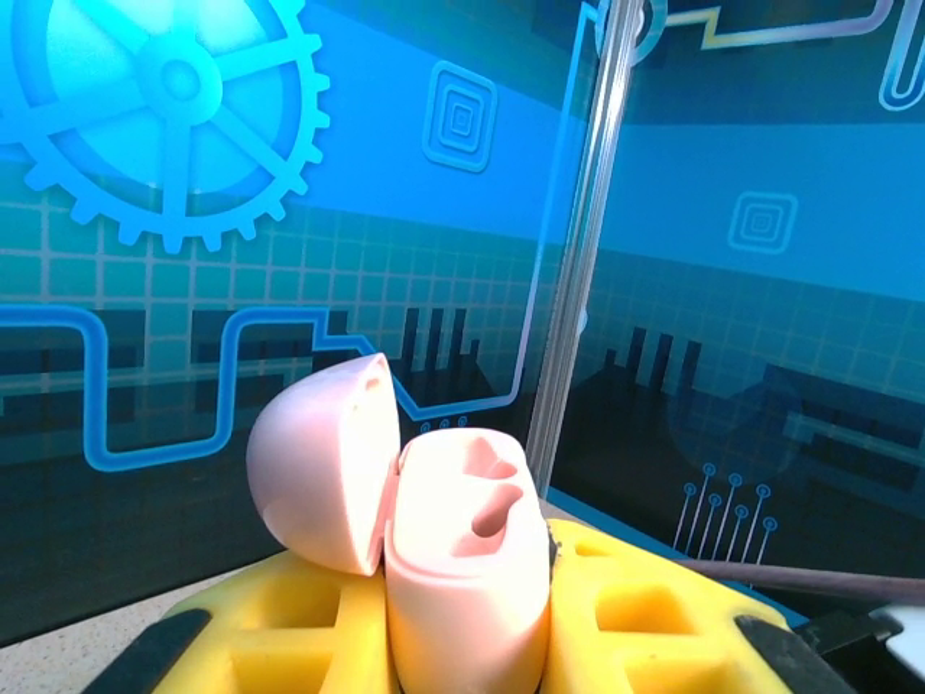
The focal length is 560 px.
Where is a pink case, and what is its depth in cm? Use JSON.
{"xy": [463, 564], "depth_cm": 6.2}
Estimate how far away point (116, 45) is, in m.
0.437
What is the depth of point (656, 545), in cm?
83.2
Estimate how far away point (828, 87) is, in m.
0.672
